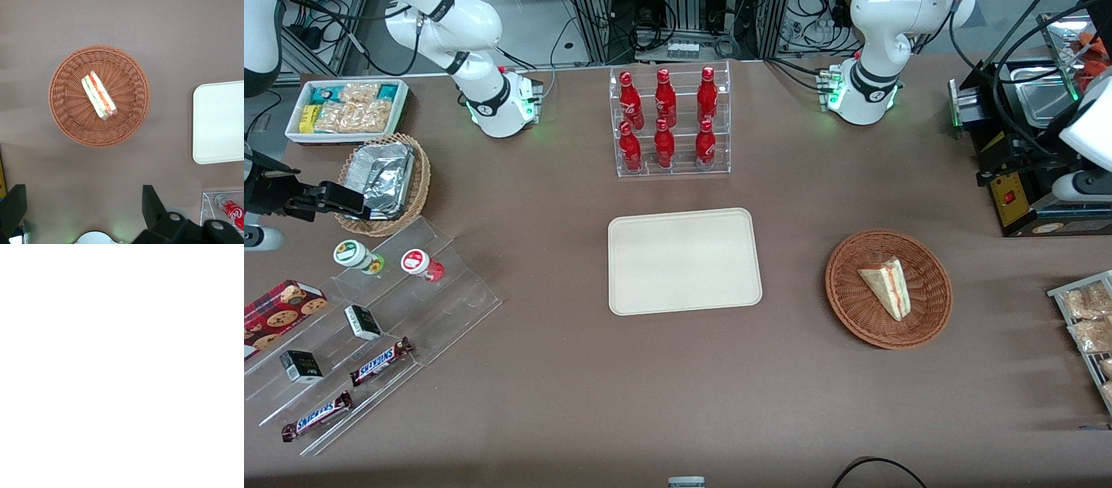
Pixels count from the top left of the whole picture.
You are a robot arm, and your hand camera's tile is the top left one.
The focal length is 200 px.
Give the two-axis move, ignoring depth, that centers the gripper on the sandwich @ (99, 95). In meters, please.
For the TCP to aim directly at the sandwich @ (99, 95), the required in-plane correction is 0.011 m to the right and 0.068 m up.
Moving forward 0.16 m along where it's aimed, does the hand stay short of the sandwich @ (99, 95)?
yes
